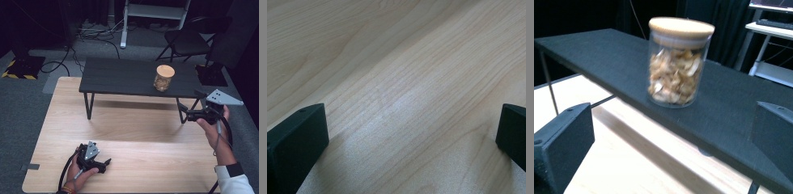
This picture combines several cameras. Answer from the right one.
Of the spot at (x=765, y=70) and the spot at (x=667, y=56), the lower depth value goes to the spot at (x=667, y=56).
The spot at (x=688, y=49) sits 20.3 cm from the camera.
The spot at (x=667, y=56) and the spot at (x=760, y=67) sit about 186.3 cm from each other.
The straight-line distance between the spot at (x=687, y=80) and the spot at (x=695, y=37) is 5.3 cm.
The Euclidean distance from the spot at (x=691, y=43) to the spot at (x=765, y=70) measures 185.5 cm.
The spot at (x=760, y=67) is farther from the camera than the spot at (x=695, y=37) by 159.3 cm.
